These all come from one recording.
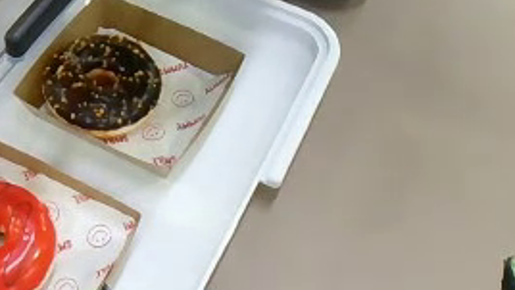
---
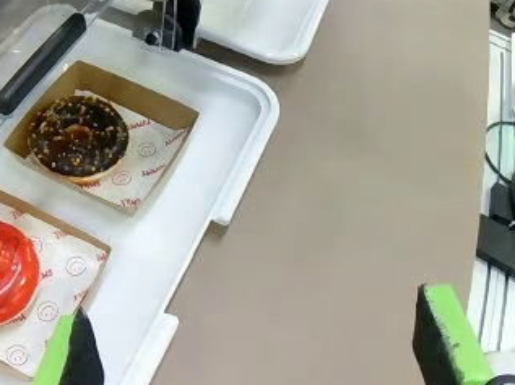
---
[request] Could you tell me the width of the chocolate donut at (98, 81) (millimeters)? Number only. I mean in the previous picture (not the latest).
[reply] 94
